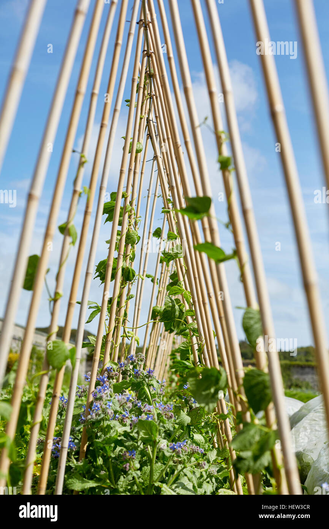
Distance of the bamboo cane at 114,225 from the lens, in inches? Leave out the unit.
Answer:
86.9
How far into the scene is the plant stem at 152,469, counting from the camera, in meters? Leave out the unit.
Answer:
1.961
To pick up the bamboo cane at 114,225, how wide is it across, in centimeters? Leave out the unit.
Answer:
1.3
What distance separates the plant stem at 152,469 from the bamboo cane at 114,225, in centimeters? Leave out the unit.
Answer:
98.0
